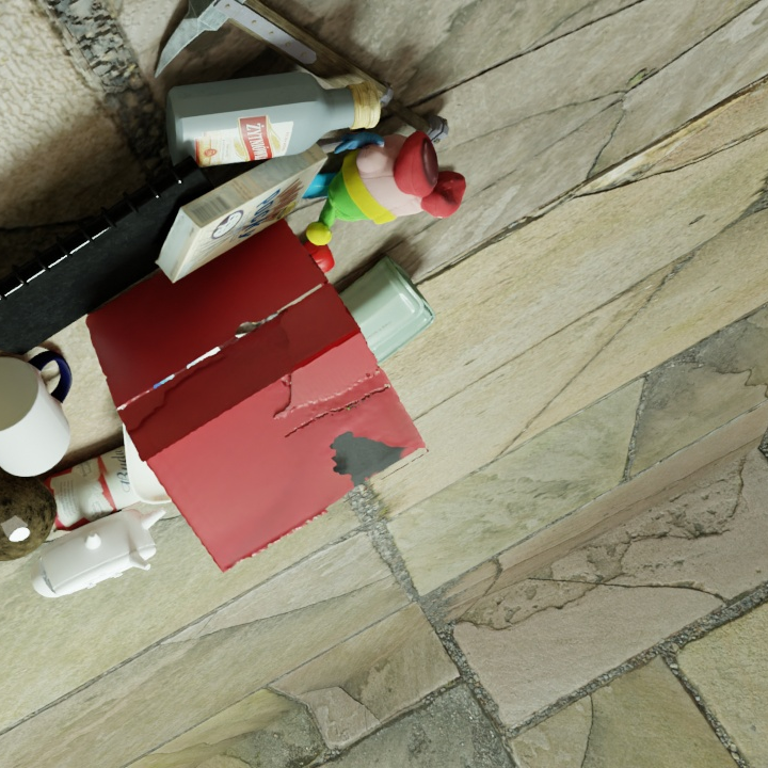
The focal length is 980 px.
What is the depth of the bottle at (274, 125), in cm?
75.2
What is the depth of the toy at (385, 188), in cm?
86.5
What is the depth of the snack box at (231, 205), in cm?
81.3
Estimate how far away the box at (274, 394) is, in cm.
84.0
